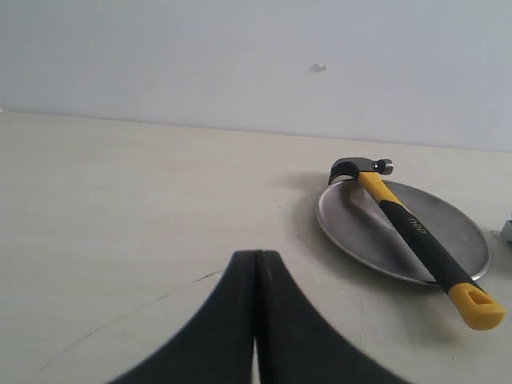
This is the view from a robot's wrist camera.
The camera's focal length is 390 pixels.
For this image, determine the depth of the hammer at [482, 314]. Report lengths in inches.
around 11.9 inches
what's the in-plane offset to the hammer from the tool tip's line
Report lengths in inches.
right 6.8 inches / down 5.3 inches
